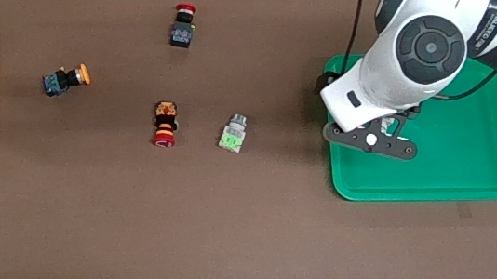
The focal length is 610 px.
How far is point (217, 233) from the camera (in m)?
1.027
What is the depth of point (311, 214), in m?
1.035
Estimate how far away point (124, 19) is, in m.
1.153
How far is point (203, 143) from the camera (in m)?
1.074
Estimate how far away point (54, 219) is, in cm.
103.3
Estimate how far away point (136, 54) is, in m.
1.131
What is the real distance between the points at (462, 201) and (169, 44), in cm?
57.9
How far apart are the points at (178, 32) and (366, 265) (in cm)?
52.1
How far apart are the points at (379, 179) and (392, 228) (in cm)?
8.5
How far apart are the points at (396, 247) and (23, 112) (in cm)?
68.5
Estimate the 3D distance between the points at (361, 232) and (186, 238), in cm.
29.6
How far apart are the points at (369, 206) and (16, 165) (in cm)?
61.6
